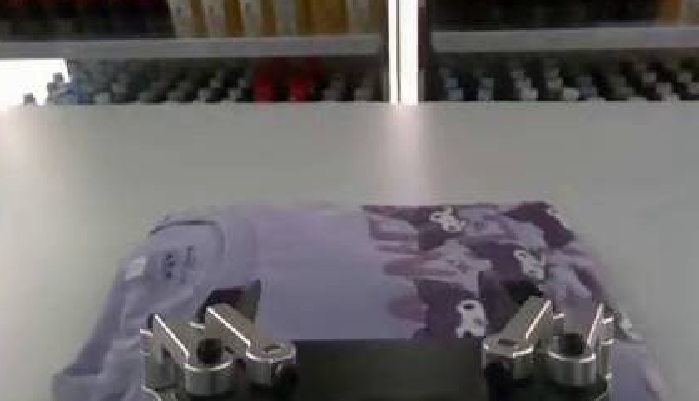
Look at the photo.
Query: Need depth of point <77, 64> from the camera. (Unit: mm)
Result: 1462
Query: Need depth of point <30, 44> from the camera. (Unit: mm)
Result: 1155
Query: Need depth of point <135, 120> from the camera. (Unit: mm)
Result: 592
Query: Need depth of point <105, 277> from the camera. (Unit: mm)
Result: 376
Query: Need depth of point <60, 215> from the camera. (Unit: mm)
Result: 444
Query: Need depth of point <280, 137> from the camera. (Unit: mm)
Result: 537
